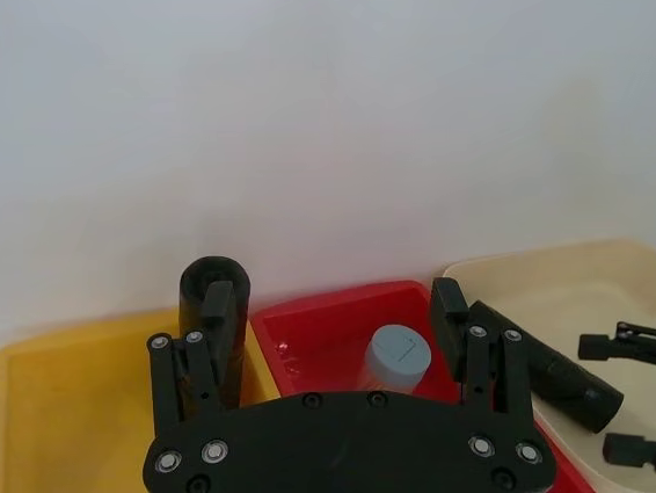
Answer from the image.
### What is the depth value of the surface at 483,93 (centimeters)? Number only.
36.9

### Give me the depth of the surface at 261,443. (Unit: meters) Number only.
0.103

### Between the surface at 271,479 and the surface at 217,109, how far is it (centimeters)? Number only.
23.9

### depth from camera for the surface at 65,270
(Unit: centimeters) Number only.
32.1

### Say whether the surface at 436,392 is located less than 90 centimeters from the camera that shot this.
yes

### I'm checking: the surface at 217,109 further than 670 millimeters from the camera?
no

